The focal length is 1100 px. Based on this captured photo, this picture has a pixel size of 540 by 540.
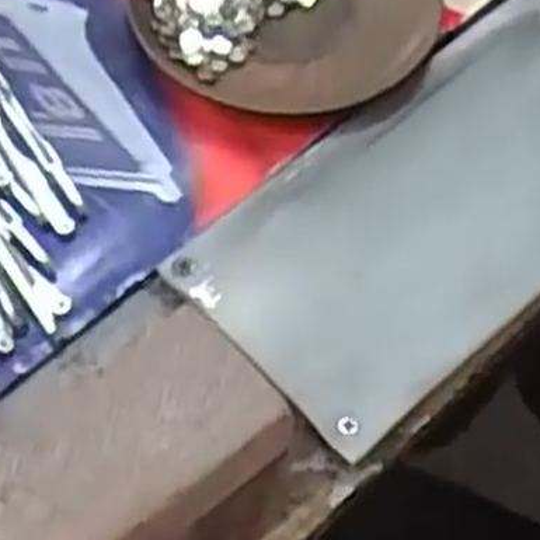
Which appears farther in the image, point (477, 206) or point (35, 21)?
point (35, 21)

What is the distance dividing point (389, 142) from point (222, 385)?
0.121 metres

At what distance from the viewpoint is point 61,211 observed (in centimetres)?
38.4

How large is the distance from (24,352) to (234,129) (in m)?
0.109

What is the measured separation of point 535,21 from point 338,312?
14.7 cm

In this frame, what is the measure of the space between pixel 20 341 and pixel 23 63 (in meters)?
0.121

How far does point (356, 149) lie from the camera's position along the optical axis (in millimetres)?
392

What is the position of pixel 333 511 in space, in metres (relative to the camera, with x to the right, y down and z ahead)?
(0.020, 0.075, 0.334)

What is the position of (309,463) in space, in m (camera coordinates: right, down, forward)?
(0.012, 0.061, 0.343)

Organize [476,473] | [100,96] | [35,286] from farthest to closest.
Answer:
[476,473], [100,96], [35,286]

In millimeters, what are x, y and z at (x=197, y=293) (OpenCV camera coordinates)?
(-24, 8, 365)

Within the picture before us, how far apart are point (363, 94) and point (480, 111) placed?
4.3 cm

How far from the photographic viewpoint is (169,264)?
1.219ft

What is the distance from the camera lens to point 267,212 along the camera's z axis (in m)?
0.377

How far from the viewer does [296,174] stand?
1.270 ft

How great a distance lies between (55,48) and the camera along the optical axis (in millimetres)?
430

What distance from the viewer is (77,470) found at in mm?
304

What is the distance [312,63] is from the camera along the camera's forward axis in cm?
41.7

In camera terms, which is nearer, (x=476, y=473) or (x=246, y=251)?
(x=246, y=251)

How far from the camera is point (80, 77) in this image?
0.425m

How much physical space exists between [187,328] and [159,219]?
0.231 feet

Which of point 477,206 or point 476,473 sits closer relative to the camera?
point 477,206

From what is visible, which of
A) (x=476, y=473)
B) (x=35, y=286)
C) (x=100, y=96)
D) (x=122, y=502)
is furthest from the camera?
(x=476, y=473)
